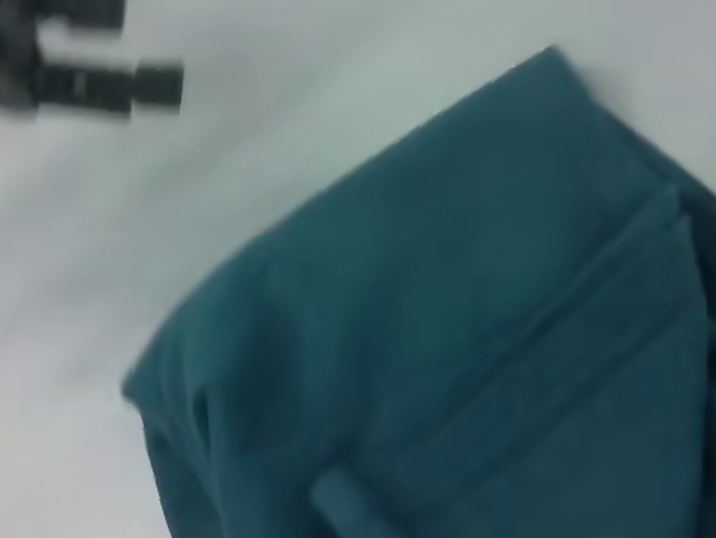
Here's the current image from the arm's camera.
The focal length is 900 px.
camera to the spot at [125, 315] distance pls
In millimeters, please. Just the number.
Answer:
426
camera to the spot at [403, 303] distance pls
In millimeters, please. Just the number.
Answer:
309
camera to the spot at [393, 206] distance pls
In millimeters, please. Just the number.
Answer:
334
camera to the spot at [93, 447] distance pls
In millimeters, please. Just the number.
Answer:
394
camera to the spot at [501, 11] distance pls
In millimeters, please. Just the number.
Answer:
424
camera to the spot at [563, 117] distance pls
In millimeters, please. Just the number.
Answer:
360
